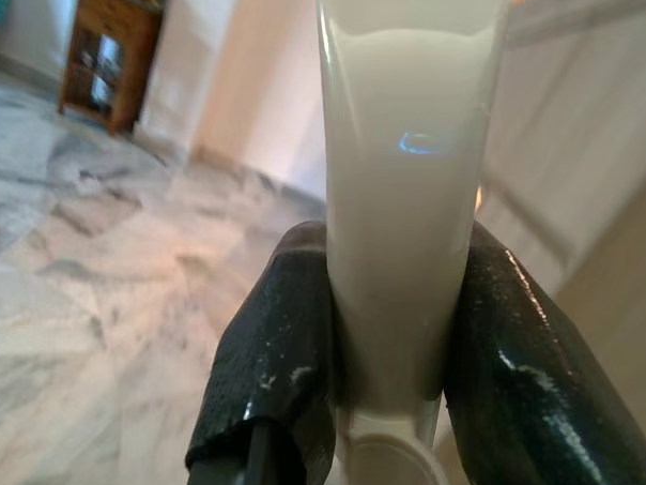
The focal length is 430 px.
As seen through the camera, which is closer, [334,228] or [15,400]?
[334,228]

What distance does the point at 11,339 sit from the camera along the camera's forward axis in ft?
3.398

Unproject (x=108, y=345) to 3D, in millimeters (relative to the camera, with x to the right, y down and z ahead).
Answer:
(-561, 269, 1138)

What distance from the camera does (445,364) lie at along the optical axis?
0.219 ft

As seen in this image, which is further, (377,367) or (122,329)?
(122,329)

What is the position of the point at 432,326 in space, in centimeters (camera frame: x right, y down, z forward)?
(1.6, 1.2, 6.3)

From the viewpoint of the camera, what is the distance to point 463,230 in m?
0.059

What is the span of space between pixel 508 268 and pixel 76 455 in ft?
3.467

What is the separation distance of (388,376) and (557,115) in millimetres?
933

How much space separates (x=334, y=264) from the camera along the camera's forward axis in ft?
0.206

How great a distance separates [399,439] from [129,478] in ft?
3.316

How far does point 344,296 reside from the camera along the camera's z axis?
6.2 cm

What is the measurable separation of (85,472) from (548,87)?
1.206 metres

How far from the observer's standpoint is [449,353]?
6.5 centimetres

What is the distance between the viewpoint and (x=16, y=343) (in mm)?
1033

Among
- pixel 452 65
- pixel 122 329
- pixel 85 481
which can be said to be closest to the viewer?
pixel 452 65

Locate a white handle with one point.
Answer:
(404, 176)

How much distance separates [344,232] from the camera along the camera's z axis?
6.0cm
